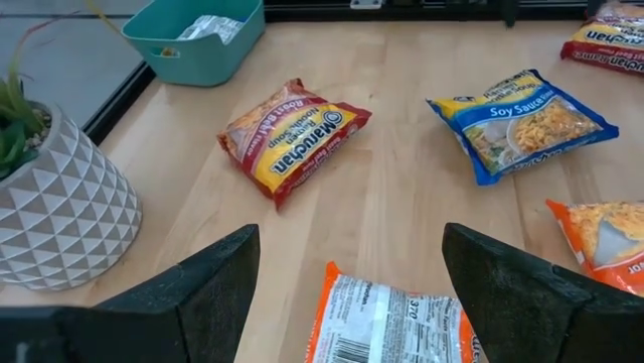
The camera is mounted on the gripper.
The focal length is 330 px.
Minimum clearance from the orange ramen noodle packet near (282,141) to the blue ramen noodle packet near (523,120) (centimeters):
6.0
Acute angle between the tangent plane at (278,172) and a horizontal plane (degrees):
25
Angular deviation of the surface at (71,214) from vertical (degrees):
1
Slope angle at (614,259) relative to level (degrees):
12
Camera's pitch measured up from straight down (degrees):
38
